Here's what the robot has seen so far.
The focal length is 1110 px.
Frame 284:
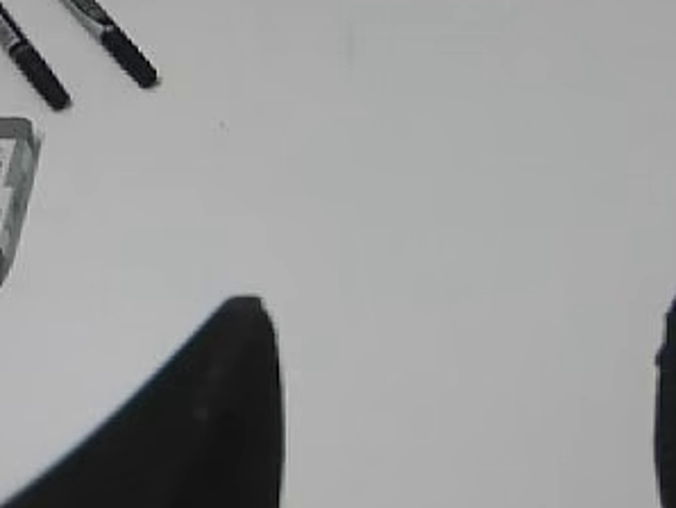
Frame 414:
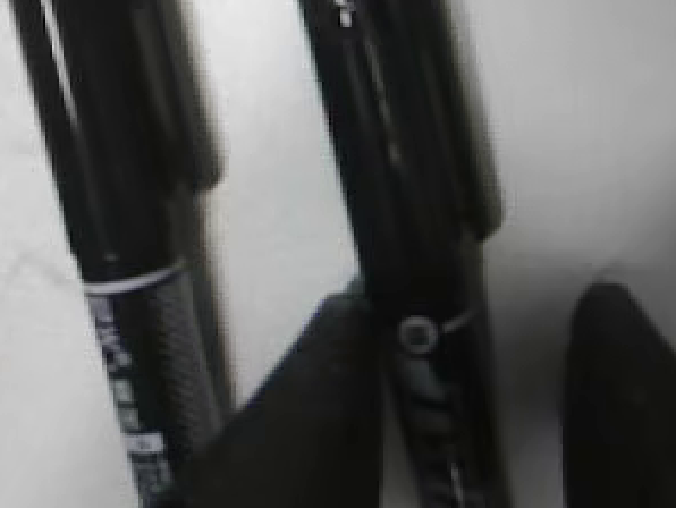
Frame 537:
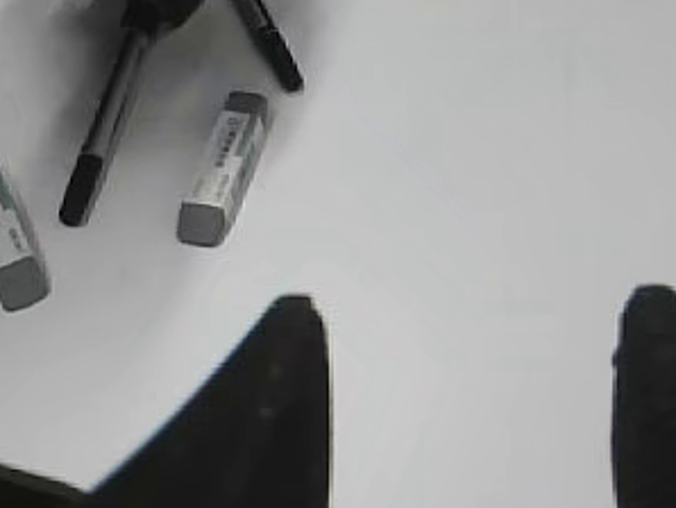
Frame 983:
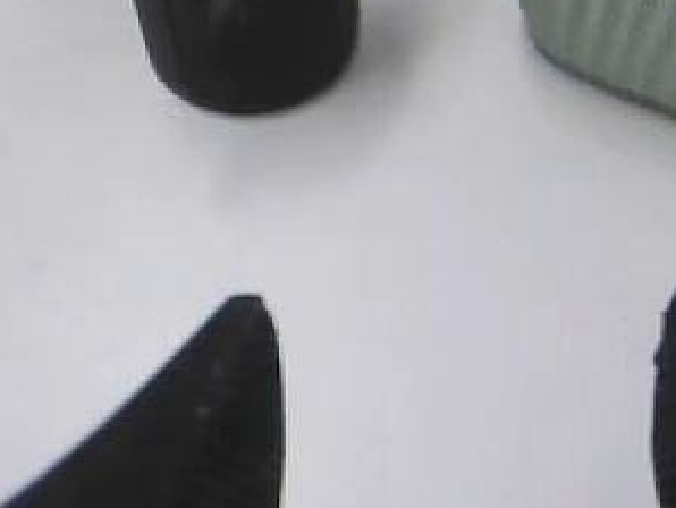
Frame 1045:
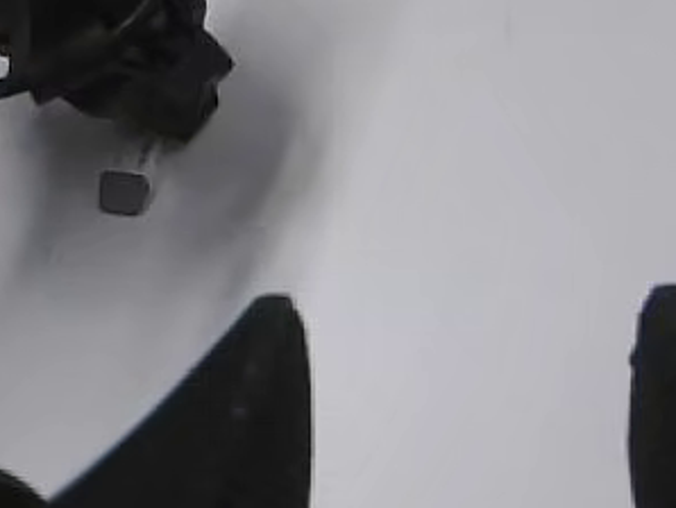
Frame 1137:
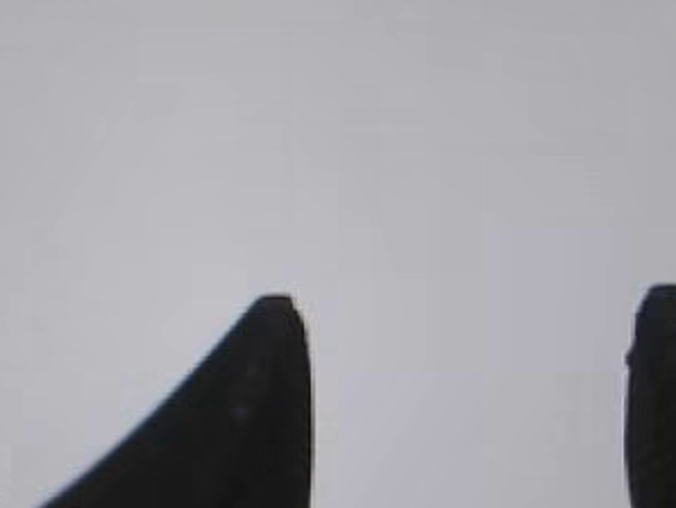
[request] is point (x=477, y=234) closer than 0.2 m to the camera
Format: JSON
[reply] {"answer": false}
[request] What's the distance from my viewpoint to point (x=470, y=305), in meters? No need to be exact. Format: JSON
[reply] {"answer_m": 0.36}
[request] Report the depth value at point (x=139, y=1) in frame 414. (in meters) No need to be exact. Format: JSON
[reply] {"answer_m": 0.10}
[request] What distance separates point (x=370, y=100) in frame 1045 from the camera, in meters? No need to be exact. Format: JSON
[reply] {"answer_m": 0.40}
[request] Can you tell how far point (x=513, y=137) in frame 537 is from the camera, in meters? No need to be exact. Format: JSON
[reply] {"answer_m": 0.41}
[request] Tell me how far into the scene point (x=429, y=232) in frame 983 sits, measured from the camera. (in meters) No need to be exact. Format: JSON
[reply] {"answer_m": 0.37}
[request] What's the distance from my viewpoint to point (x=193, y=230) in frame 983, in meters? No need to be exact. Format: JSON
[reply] {"answer_m": 0.37}
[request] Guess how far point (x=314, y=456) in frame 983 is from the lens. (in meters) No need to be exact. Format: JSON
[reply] {"answer_m": 0.34}
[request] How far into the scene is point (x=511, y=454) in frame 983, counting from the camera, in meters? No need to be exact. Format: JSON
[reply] {"answer_m": 0.33}
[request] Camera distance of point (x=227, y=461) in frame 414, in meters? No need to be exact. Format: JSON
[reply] {"answer_m": 0.09}
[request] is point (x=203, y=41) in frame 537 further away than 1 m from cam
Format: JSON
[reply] {"answer": false}
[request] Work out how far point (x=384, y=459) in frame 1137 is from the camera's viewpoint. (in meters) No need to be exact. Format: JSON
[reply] {"answer_m": 0.34}
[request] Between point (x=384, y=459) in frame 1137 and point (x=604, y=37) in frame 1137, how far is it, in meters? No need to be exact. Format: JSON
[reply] {"answer_m": 0.18}
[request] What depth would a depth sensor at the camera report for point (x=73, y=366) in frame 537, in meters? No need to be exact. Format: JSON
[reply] {"answer_m": 0.38}
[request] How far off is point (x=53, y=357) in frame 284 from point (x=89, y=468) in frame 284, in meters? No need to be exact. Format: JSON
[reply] {"answer_m": 0.29}
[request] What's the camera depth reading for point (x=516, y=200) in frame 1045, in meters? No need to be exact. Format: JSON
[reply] {"answer_m": 0.38}
